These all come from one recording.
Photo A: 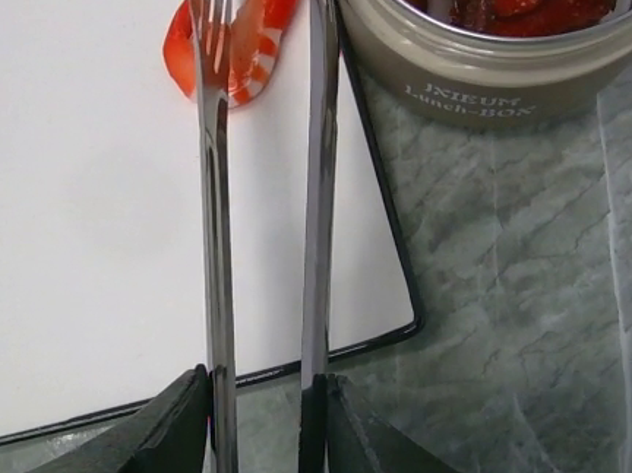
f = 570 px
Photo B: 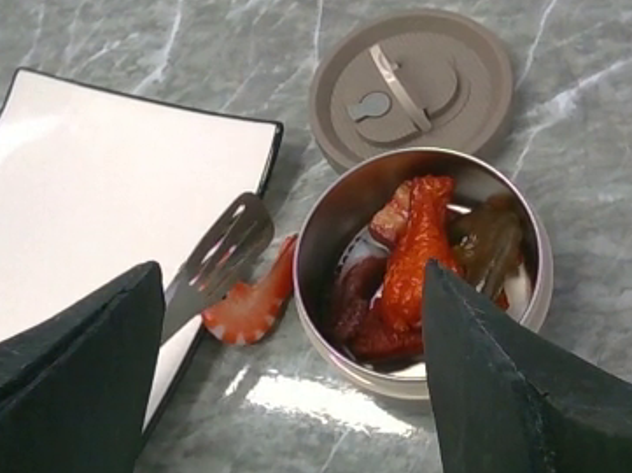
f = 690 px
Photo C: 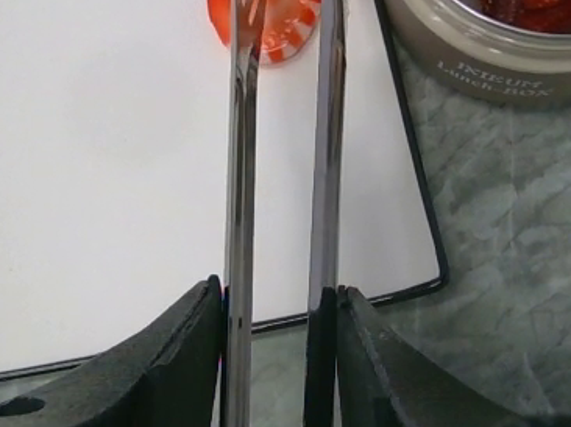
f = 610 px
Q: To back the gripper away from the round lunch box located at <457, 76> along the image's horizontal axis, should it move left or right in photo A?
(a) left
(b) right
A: (a) left
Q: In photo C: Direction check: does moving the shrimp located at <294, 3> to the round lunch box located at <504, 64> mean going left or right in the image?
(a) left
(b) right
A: (b) right
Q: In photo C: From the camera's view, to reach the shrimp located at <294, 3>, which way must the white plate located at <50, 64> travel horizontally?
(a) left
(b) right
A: (b) right
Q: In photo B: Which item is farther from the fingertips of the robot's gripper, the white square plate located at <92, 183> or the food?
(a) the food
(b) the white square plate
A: (b) the white square plate
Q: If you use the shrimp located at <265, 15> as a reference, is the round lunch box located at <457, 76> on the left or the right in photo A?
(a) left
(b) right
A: (b) right
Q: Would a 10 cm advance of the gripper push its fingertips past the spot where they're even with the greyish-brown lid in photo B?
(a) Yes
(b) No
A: (b) No
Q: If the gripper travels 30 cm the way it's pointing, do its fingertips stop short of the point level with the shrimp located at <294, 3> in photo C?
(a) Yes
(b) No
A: (b) No
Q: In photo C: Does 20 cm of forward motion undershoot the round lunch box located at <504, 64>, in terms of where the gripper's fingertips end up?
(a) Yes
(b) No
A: (b) No
